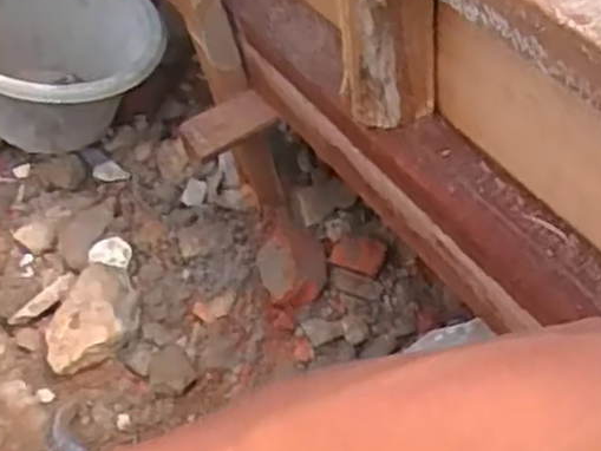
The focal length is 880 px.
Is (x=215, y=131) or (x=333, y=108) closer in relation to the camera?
(x=333, y=108)

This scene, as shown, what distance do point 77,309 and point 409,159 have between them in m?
0.45

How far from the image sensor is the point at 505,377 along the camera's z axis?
0.25 metres

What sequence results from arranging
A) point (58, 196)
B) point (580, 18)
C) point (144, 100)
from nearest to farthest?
point (580, 18) < point (58, 196) < point (144, 100)

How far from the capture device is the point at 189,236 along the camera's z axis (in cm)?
102.8

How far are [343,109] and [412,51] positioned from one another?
0.09 m

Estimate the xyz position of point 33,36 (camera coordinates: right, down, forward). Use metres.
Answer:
(-0.346, -0.246, 1.154)

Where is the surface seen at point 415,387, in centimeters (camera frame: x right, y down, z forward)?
(3.2, 4.5, 24.6)

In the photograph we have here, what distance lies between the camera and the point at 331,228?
1001 mm

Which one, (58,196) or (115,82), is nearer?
(115,82)

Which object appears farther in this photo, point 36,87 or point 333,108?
point 36,87

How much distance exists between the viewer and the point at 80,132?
109.2 centimetres

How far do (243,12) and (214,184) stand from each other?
0.29m

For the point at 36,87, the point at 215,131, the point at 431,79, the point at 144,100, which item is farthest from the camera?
the point at 144,100

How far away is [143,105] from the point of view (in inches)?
50.33

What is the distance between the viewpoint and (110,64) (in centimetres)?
117.1

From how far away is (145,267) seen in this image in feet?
3.39

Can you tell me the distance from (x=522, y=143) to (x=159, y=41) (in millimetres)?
545

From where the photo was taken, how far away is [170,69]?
1.26 metres

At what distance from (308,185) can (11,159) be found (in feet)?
1.27

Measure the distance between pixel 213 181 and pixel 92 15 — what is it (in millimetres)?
292

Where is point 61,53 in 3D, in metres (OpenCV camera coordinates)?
(-0.313, -0.226, 1.165)

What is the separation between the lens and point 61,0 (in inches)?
44.96
